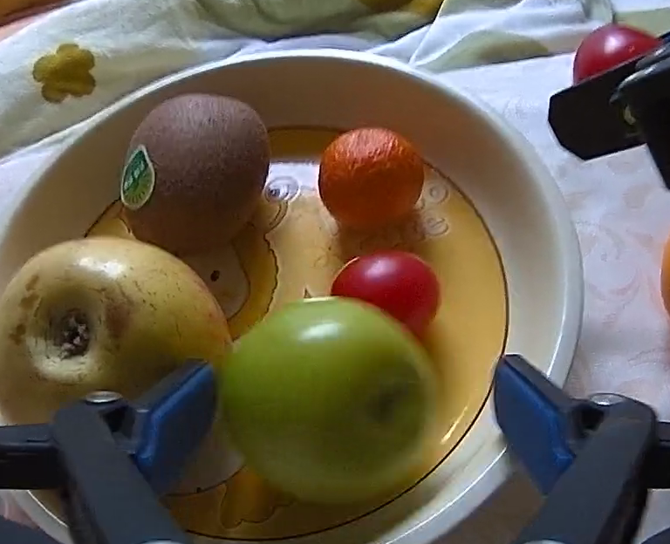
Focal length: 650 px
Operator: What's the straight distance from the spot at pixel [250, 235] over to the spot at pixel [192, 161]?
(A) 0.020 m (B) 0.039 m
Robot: (B) 0.039 m
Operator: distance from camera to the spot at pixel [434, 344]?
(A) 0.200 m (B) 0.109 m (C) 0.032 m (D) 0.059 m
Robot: (A) 0.200 m
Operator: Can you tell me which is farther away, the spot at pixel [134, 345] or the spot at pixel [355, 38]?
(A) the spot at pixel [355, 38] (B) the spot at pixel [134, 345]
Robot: (A) the spot at pixel [355, 38]
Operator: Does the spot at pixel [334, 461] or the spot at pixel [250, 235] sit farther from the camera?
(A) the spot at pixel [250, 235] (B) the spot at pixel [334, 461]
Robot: (A) the spot at pixel [250, 235]
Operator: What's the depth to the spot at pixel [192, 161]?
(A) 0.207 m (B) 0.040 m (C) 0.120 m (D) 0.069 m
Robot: (A) 0.207 m
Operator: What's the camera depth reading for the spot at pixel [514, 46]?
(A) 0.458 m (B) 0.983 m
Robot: (A) 0.458 m
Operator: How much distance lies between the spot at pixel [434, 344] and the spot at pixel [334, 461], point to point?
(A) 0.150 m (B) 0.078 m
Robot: (B) 0.078 m
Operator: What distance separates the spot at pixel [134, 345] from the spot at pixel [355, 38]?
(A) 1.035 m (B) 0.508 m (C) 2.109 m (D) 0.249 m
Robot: (B) 0.508 m
